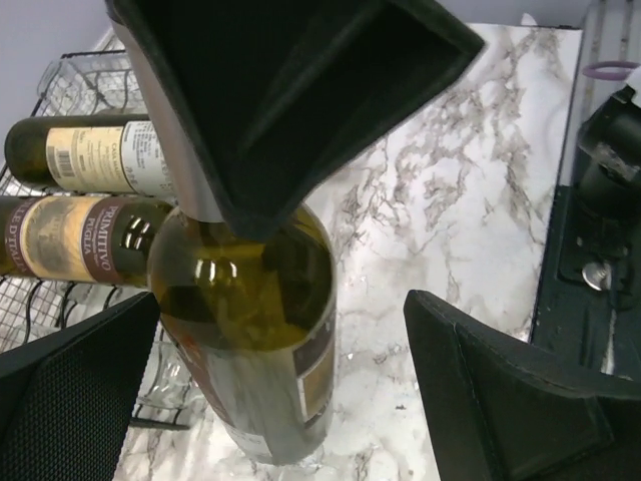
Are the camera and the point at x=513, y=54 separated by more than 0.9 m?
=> No.
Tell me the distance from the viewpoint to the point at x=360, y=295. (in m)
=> It's about 0.451 m away.
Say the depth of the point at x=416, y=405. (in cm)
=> It's about 39.5 cm away.
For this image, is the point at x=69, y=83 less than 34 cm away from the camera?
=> No.
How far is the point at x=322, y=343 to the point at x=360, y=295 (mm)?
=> I'd say 292 mm.
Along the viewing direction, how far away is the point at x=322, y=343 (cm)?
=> Roughly 16.3 cm from the viewpoint.
